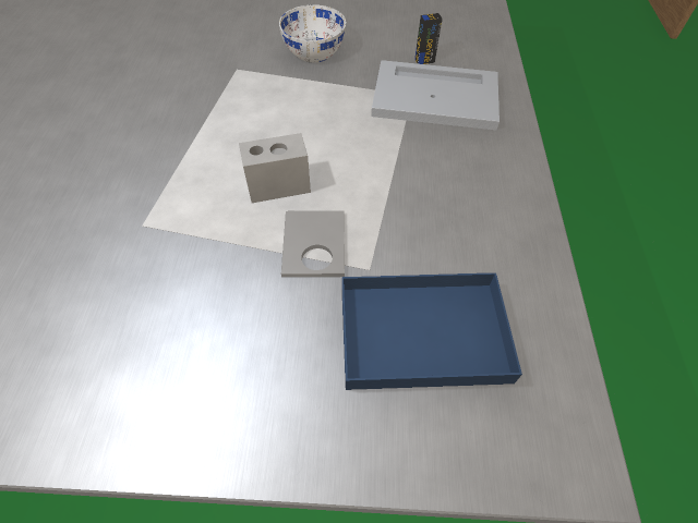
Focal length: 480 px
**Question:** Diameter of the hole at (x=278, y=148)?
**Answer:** 23 millimetres

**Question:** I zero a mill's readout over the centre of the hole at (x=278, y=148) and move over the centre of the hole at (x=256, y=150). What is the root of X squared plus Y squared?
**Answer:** 30 millimetres

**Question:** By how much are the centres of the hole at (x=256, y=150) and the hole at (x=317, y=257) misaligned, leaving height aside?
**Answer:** 156 millimetres

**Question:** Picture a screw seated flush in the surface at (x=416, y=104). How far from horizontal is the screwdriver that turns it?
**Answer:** 90°

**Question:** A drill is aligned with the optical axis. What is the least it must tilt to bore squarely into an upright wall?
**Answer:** 55°

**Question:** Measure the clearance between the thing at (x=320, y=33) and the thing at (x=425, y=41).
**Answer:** 130 millimetres

